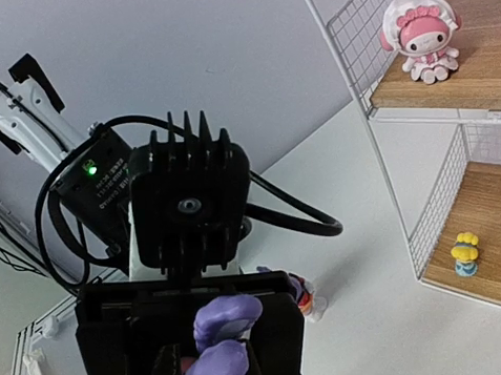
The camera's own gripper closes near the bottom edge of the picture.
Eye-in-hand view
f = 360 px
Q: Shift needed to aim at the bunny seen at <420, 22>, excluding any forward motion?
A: Right 13.8 centimeters / up 9.2 centimeters
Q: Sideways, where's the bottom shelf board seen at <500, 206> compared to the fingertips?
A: Right 35.9 centimeters
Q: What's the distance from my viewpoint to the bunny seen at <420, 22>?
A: 18.6 centimeters
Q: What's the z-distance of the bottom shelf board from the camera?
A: 33.3 centimeters
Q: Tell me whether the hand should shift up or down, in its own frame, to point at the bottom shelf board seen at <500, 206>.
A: Down
